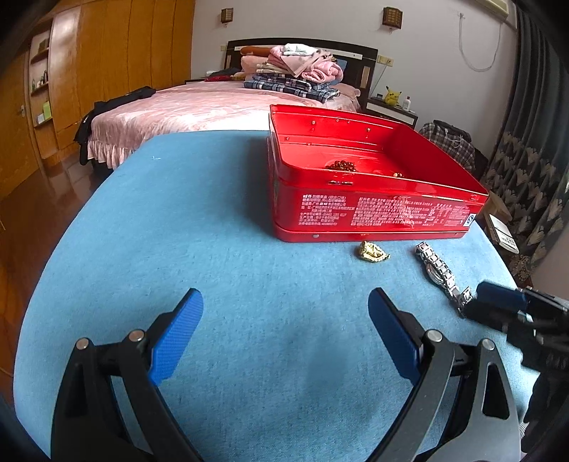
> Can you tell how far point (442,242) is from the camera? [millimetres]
203
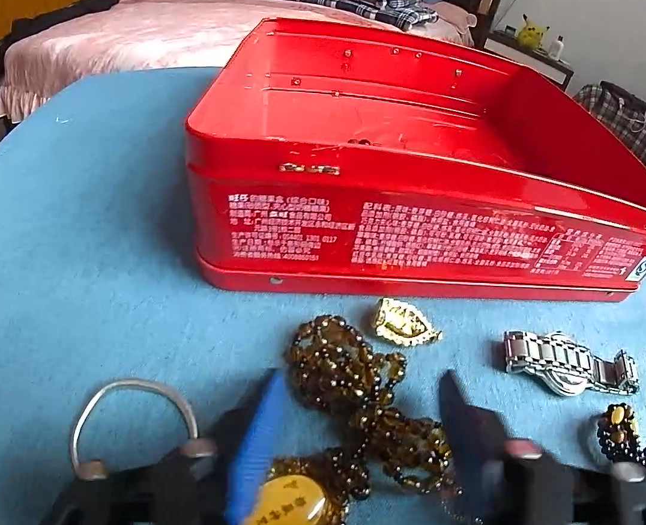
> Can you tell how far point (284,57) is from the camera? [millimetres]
277
